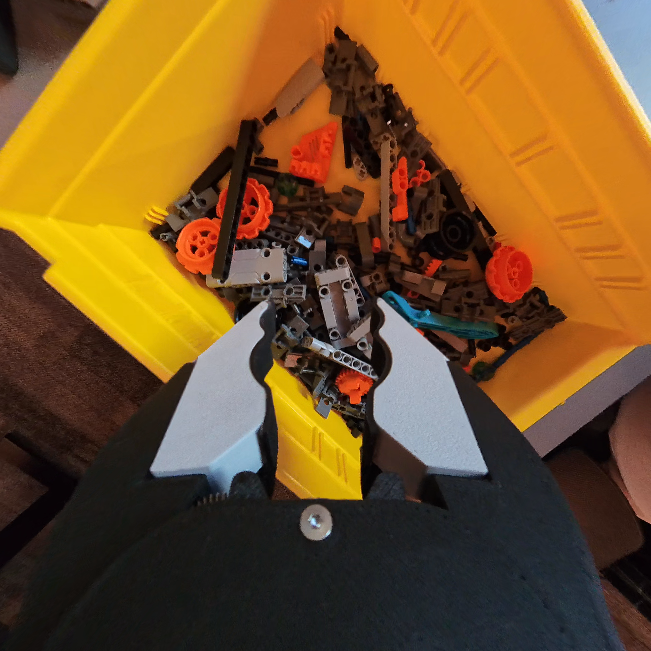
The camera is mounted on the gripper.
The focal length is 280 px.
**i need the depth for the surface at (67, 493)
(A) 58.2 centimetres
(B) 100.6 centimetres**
B

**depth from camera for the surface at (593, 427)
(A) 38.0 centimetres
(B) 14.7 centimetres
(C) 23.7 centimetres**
A

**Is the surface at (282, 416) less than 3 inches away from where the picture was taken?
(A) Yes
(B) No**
B

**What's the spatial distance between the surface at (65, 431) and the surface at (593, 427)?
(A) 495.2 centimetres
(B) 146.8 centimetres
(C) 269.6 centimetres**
B

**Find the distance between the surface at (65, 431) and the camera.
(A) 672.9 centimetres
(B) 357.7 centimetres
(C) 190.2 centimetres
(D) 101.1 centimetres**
D

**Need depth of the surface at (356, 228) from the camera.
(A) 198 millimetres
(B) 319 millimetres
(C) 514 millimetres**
A

